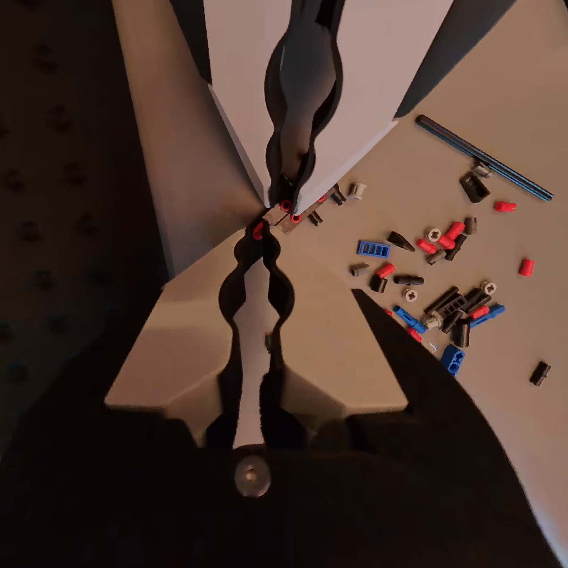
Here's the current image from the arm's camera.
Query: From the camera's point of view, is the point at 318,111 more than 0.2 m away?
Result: no
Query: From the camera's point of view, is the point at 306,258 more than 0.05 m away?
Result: yes
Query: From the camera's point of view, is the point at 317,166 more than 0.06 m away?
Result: yes
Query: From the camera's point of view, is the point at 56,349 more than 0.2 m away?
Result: no
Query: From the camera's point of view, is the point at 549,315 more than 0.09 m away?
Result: yes
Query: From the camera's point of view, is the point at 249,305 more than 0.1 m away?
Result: yes
